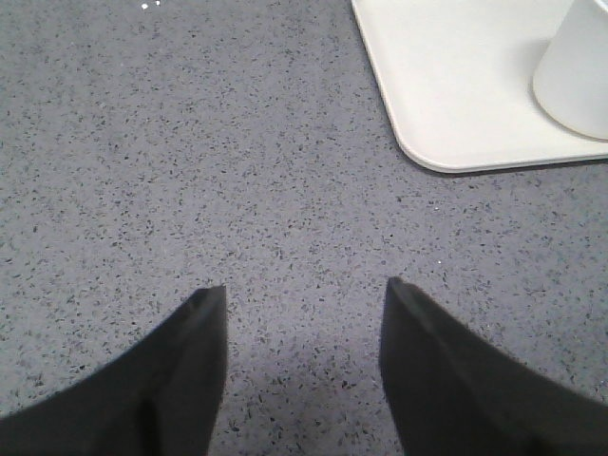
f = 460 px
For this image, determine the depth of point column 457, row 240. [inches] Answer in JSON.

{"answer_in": 11.1}

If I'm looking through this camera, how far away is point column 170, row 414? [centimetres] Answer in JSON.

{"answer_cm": 7.9}

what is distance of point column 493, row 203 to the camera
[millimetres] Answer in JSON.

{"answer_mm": 299}

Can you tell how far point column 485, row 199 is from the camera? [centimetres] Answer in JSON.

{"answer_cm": 30.1}

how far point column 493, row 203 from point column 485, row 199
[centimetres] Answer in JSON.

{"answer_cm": 0.5}

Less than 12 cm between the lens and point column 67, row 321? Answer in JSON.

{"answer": false}

